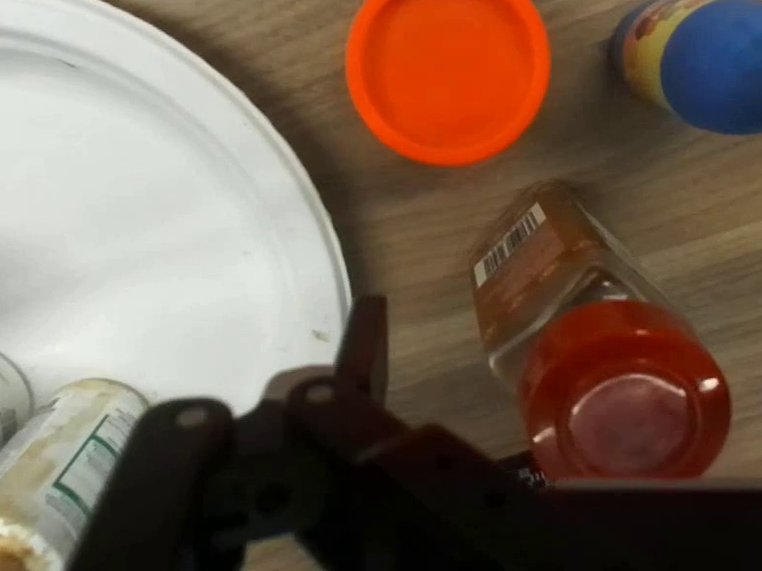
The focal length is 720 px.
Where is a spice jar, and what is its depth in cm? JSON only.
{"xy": [596, 352], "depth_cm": 13.7}
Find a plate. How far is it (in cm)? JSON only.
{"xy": [93, 179], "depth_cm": 23.7}
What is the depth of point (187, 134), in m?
0.22
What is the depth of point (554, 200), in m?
0.22
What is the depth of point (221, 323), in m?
0.26
